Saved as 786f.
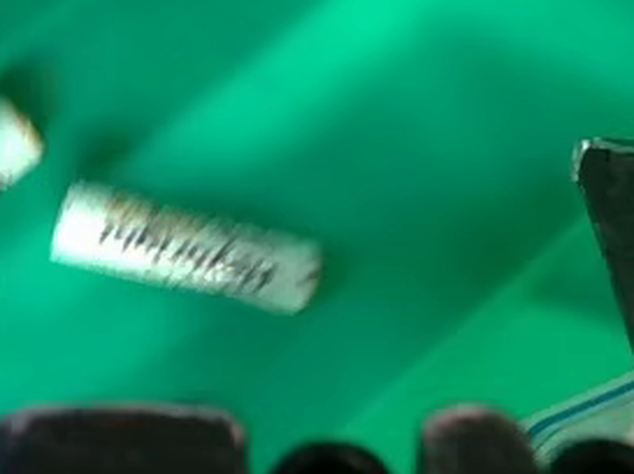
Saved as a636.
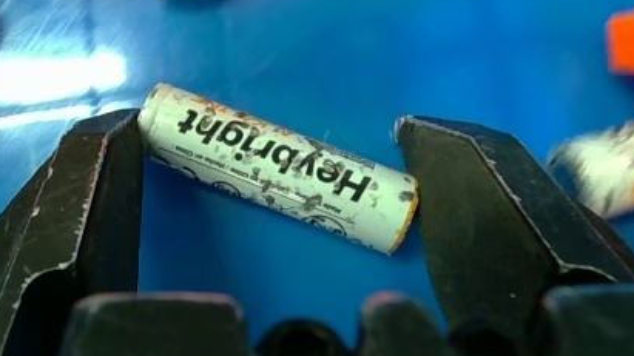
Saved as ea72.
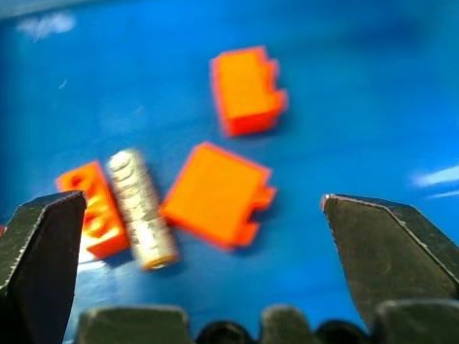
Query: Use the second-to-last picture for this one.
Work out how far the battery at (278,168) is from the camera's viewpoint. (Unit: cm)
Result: 10.0
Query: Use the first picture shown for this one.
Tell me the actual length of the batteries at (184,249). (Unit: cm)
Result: 5.2
